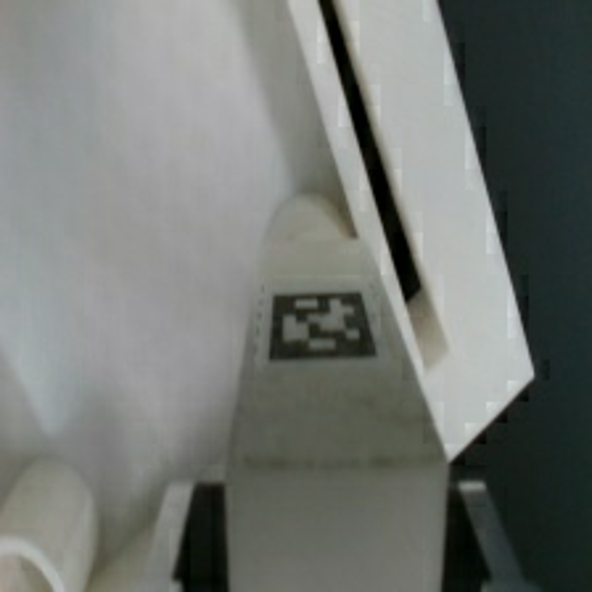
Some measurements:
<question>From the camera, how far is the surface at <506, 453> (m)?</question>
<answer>0.164</answer>
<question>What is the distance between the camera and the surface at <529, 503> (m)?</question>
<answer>0.169</answer>
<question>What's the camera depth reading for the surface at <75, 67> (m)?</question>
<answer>0.131</answer>
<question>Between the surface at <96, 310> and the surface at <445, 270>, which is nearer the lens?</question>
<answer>surface at <445, 270></answer>
